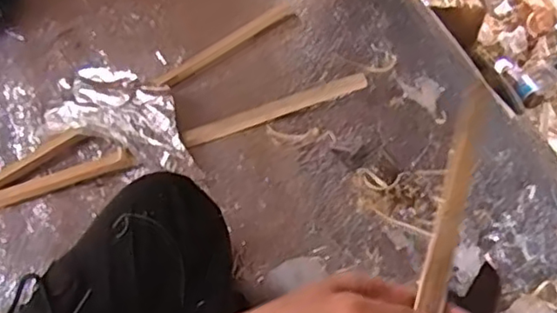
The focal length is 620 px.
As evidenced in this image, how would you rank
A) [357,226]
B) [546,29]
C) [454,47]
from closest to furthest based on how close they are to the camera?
1. [357,226]
2. [454,47]
3. [546,29]

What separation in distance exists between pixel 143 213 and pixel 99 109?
281 millimetres

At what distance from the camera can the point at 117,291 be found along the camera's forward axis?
544mm

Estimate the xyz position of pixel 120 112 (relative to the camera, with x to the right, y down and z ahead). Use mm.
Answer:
(-203, -56, 798)

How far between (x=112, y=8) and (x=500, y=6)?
1.408 m

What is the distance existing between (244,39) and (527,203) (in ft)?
1.424

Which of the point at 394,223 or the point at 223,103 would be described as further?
the point at 223,103

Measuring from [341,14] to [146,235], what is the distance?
0.493 meters

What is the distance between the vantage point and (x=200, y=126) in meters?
0.800

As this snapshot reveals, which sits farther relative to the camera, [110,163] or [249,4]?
[249,4]

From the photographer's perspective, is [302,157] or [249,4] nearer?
[302,157]

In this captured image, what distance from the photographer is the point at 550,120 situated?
164.2cm

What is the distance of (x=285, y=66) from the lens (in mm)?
853

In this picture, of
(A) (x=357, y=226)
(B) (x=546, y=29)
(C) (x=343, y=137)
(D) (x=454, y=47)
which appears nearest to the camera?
(A) (x=357, y=226)

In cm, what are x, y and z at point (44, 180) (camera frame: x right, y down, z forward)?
(-29.3, 3.0, 77.6)

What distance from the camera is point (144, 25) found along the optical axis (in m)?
0.926

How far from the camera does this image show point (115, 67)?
871mm

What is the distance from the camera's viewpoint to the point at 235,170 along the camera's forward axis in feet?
2.523

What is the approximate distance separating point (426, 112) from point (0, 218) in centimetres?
55.6

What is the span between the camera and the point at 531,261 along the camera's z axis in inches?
27.76

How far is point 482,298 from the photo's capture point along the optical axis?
0.677m

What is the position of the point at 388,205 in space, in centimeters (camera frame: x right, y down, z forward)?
(13.2, 5.9, 73.8)

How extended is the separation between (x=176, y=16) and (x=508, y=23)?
1265mm
